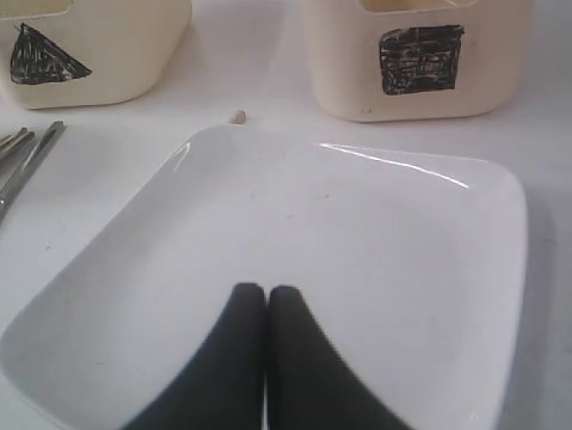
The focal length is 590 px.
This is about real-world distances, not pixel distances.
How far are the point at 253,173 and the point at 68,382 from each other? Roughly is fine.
It comes to 181 millimetres.

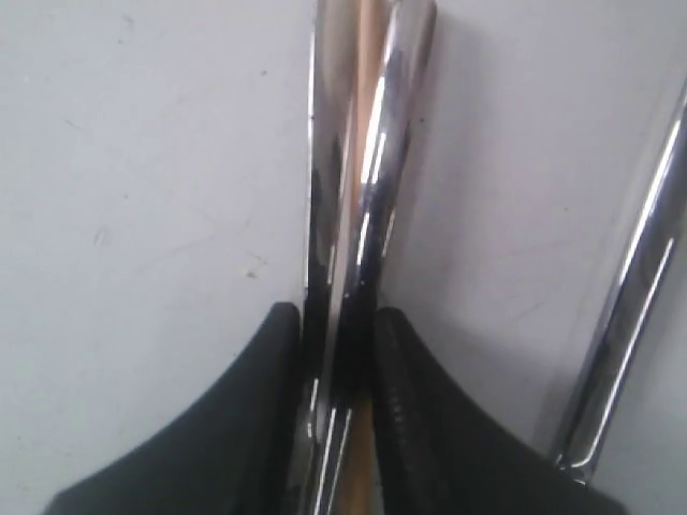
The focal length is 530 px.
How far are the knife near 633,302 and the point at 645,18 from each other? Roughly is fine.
It comes to 64 millimetres.

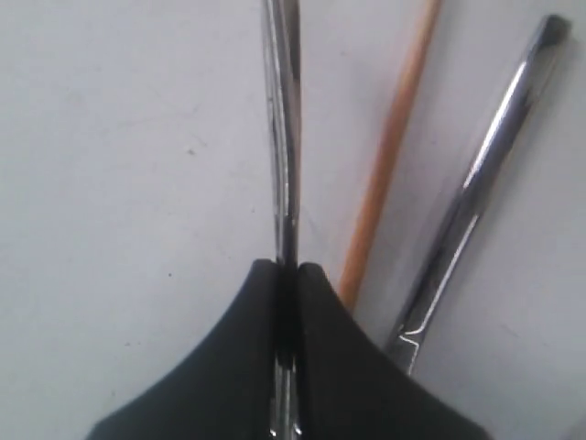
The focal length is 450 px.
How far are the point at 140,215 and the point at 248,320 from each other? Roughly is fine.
It comes to 71 millimetres.

